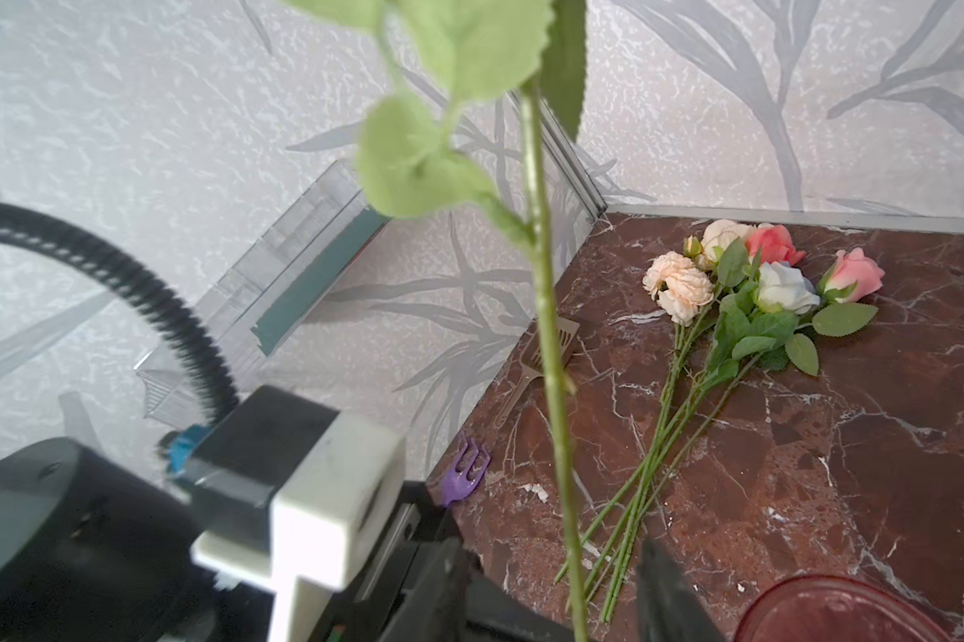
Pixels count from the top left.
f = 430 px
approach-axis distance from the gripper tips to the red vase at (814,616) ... 7 cm
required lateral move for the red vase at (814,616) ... right
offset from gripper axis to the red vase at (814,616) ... right: 14 cm / down: 14 cm
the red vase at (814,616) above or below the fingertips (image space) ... below
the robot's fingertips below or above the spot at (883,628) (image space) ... above
